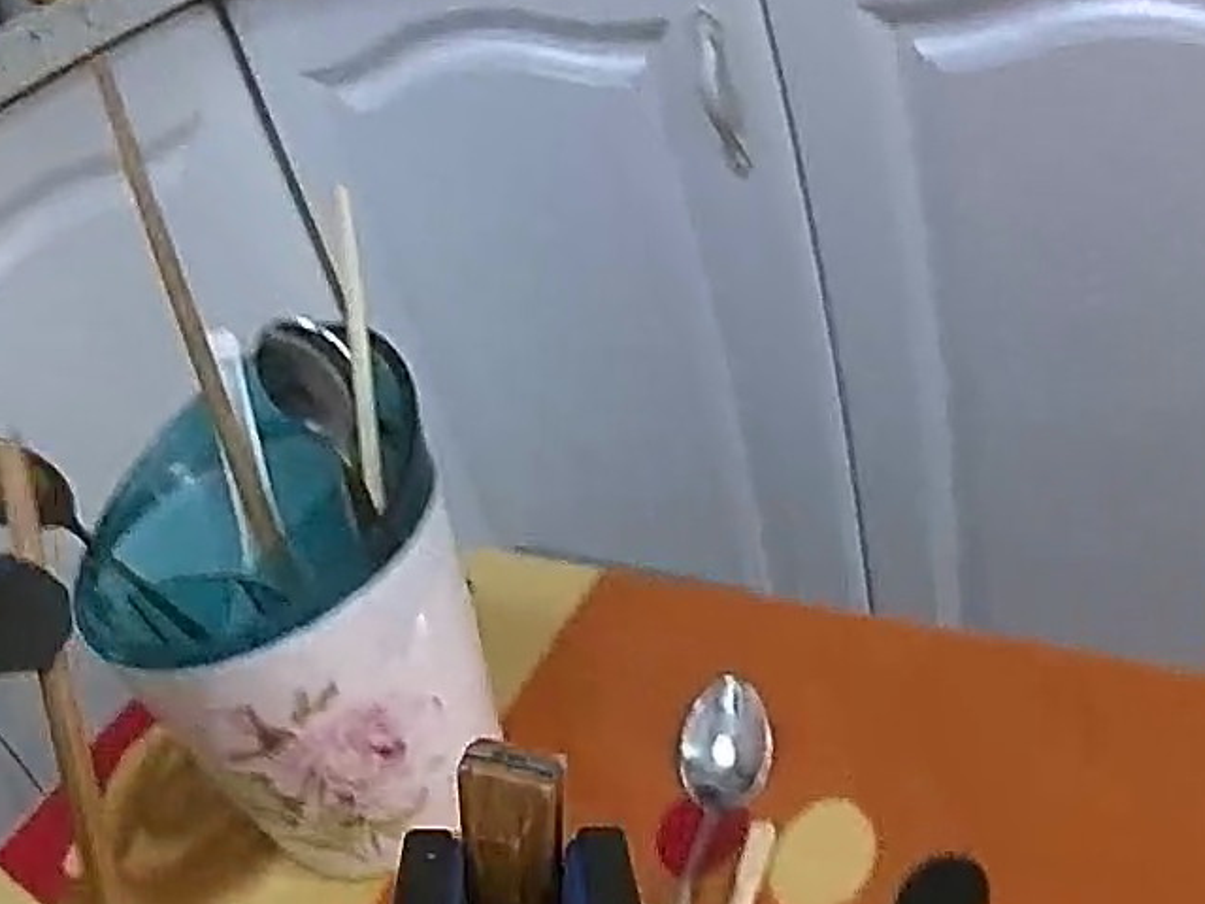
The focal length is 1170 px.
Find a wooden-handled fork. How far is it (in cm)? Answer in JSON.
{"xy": [502, 786], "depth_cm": 11.5}
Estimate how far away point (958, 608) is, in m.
0.837
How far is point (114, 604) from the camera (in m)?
0.355
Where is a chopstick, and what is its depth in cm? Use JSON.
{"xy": [210, 385], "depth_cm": 36.8}
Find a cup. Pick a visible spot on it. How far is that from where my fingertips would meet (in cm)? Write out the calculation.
Where the fingertips would meet: at (495, 895), depth ≈ 12.9 cm
Cup: at (336, 735), depth ≈ 32.8 cm
Forward = object depth − fingertip depth = 32.8 − 12.9 = 19.9 cm
Right of the fingertips ≈ -4.4 cm
Down from the fingertips ≈ 0.9 cm
Total distance = √(forward² + right² + down²) = √(19.9² + (-4.4)² + 0.9²) = 20.4 cm
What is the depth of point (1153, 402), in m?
0.625
